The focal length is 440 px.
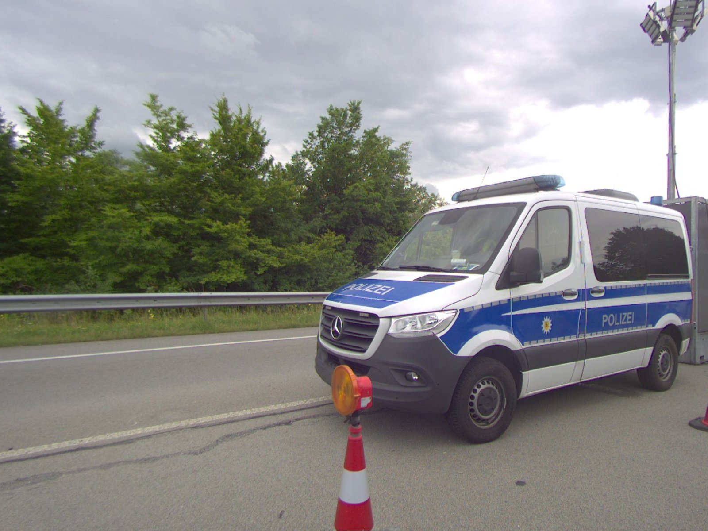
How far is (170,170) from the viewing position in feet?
55.0

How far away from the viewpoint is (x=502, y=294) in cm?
356

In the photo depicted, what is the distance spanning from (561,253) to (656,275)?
174 cm

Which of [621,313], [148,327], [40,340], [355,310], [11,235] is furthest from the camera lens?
[11,235]

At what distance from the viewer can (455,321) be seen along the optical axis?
350 centimetres

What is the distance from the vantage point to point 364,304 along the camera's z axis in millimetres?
3735

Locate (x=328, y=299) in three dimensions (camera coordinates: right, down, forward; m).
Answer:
(-0.23, 0.31, 4.15)

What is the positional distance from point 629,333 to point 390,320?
3.13 meters

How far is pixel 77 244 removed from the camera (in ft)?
44.7

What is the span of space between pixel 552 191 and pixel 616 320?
1737 millimetres

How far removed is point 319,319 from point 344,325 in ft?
2.16

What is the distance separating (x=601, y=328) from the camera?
4655mm

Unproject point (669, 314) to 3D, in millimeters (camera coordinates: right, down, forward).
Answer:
(3988, 601, 5258)

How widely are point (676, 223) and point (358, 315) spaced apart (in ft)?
16.0

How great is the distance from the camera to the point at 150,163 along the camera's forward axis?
54.2 feet

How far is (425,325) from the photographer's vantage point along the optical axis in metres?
3.60

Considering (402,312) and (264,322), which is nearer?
(402,312)

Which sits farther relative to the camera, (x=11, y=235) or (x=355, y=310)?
(x=11, y=235)

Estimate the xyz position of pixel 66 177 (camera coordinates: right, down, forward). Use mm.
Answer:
(-8984, -2660, 14318)

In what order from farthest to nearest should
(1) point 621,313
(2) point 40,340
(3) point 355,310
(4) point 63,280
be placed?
1. (4) point 63,280
2. (2) point 40,340
3. (1) point 621,313
4. (3) point 355,310

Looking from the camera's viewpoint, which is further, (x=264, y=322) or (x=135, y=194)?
(x=135, y=194)

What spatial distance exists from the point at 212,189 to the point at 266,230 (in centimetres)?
448

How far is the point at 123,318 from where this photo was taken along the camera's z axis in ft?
39.2
